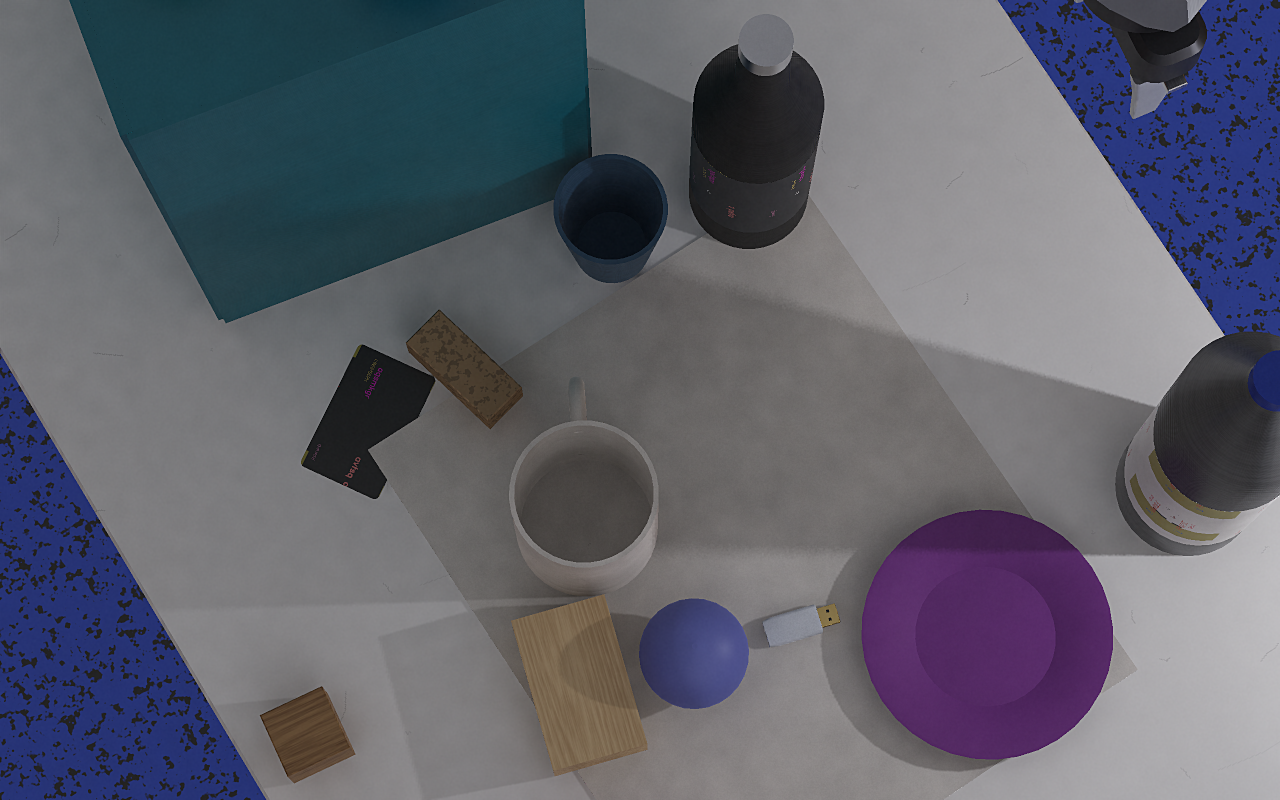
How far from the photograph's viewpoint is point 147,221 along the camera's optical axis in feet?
6.807

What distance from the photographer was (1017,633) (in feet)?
6.606

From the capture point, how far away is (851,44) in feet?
6.888

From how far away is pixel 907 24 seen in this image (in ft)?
6.897

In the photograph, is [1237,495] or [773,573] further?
[773,573]

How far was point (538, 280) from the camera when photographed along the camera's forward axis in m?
2.067

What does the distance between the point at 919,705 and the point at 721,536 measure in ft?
0.527

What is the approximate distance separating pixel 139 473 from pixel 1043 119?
2.014ft

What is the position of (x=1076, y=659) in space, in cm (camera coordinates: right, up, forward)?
(26.7, -15.9, 200.4)

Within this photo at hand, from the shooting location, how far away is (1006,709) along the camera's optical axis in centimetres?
200.2

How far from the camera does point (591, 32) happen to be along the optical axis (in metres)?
2.101

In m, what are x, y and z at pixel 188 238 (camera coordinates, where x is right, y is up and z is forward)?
(-0.257, 0.092, 1.865)

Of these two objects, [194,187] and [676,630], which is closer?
[194,187]

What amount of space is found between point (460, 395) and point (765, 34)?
35.9cm

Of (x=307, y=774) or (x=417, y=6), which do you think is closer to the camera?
(x=417, y=6)

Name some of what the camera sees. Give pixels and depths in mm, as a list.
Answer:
- block [579, 685]: 1977 mm
- cup [610, 215]: 2071 mm

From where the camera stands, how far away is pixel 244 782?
2.758m

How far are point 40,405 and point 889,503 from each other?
0.534m
